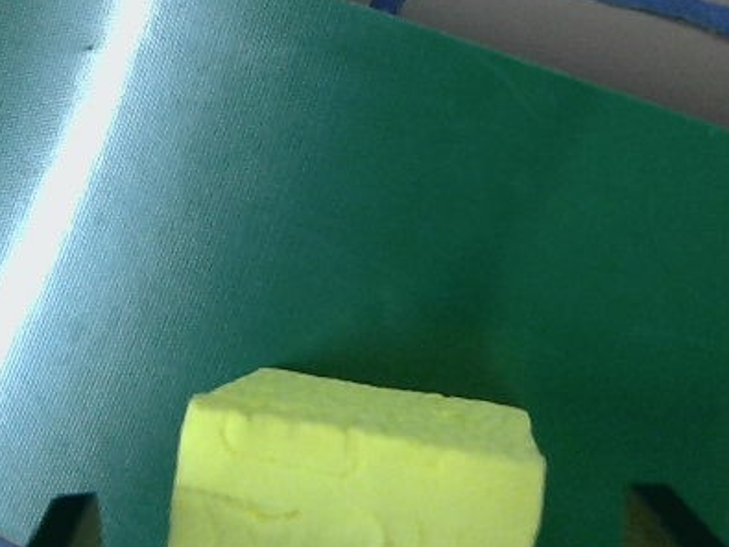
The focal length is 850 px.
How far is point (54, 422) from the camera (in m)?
0.205
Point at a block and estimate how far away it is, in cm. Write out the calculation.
Location: (347, 512)
Endpoints: (172, 506), (541, 506)
Span in the image = 541 - 172 = 369 px
Real span ≈ 6.5 cm
Distance from the camera = focal length * real span / span in the image = 850 * 6.5 / 369 = 15.0 cm
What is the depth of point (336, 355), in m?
0.190
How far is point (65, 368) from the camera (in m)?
0.205
